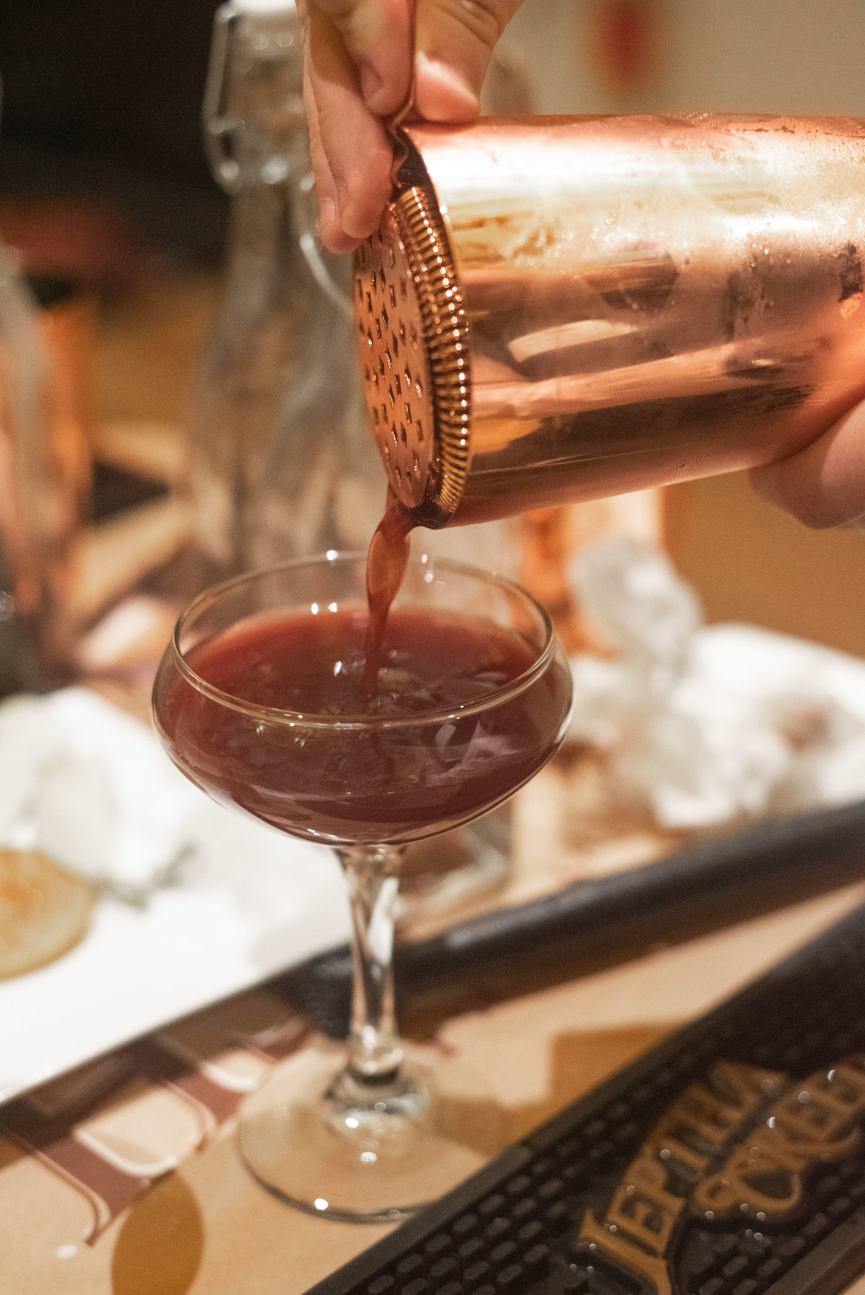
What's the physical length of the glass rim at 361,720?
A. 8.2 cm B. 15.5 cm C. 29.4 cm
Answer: A. 8.2 cm
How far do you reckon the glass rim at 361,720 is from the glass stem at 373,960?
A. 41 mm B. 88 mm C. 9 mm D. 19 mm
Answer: B. 88 mm
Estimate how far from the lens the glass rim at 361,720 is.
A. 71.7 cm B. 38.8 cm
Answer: B. 38.8 cm
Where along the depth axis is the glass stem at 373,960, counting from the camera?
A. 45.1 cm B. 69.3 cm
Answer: A. 45.1 cm
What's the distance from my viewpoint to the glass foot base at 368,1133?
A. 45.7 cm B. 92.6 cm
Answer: A. 45.7 cm
